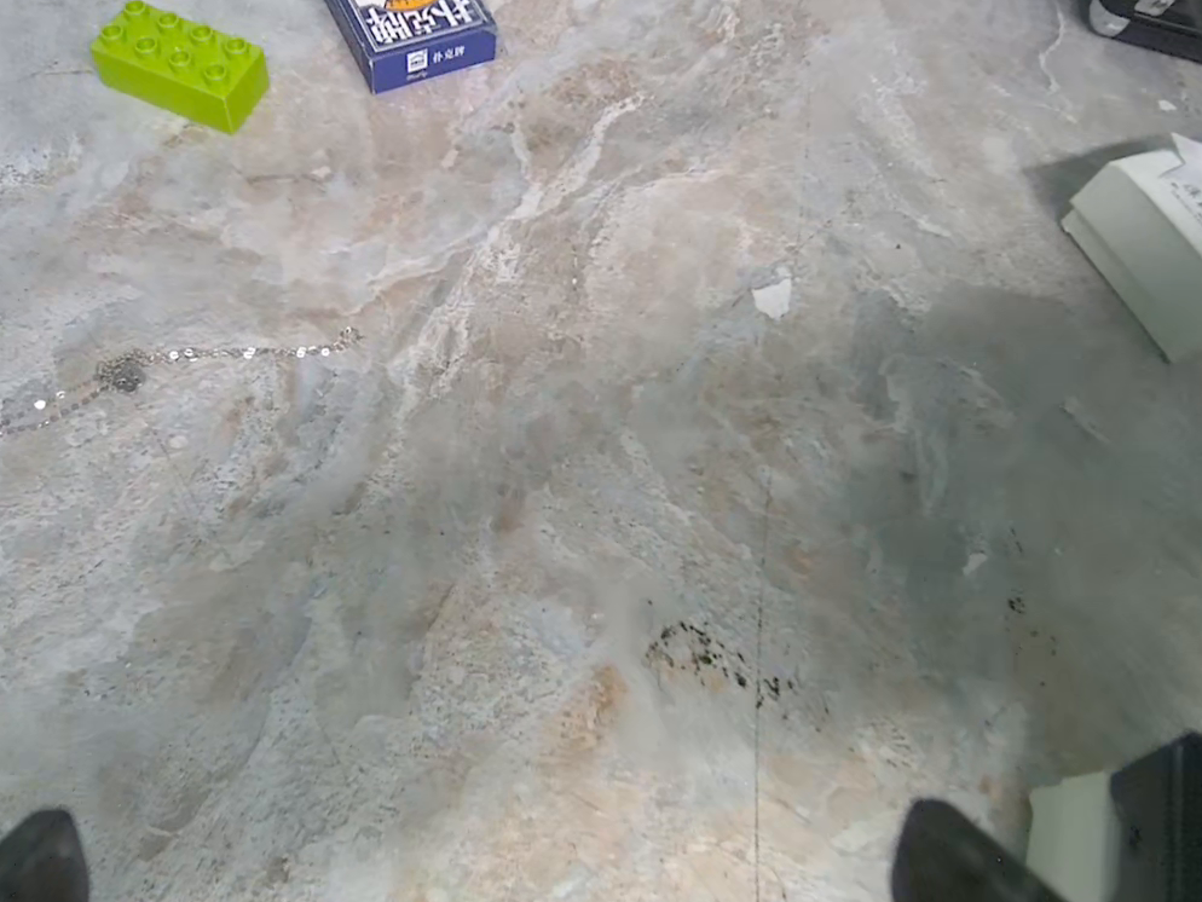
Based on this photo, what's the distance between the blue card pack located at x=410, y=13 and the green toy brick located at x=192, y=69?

They're about 9.6 centimeters apart.

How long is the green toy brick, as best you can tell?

Roughly 6.8 centimeters at its longest.

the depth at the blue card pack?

Depth: 36.0 centimeters.

